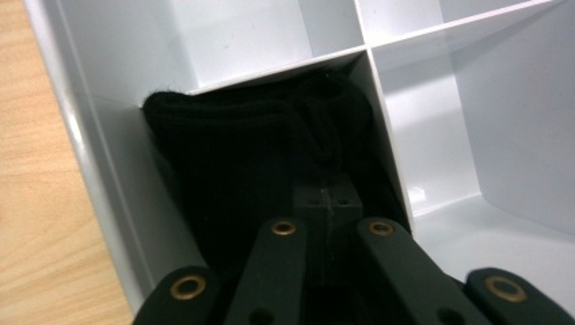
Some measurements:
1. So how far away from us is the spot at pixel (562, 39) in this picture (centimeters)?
Approximately 8.6 cm.
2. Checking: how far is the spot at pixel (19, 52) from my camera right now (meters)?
Approximately 0.117 m.
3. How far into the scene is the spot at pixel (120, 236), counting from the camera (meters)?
Approximately 0.049 m.
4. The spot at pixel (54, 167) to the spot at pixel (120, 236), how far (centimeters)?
Approximately 10.1 cm.
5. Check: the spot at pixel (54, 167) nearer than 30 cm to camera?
Yes.
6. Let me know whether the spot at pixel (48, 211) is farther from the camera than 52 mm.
Yes.
